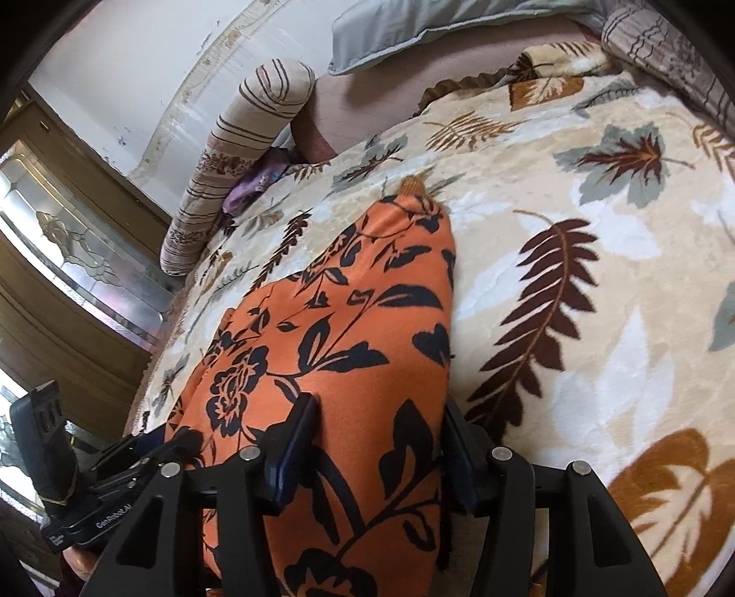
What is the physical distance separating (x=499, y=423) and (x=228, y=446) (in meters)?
0.154

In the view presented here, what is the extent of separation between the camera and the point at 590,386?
107 mm

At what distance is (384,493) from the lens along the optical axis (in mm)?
86

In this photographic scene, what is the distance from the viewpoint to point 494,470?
0.070 meters

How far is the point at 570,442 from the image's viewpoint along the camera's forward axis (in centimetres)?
10.0

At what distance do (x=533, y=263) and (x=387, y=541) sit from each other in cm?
18.1

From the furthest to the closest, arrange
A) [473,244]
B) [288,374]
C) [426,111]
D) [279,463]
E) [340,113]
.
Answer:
[340,113] > [426,111] > [473,244] > [288,374] > [279,463]

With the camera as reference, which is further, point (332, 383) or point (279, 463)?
point (332, 383)

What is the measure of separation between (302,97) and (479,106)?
34.4 cm

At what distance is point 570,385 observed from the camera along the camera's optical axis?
116 millimetres

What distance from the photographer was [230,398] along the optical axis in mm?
163

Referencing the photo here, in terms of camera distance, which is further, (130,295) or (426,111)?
(130,295)

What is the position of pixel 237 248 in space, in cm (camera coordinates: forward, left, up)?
(57.0, 30.5, 17.0)

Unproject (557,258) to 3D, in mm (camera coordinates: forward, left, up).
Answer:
(156, -124, 43)

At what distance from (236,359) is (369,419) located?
5.30 inches

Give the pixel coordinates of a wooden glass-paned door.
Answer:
[59, 257]

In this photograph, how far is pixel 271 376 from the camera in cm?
14.8

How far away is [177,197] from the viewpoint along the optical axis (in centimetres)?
102.3
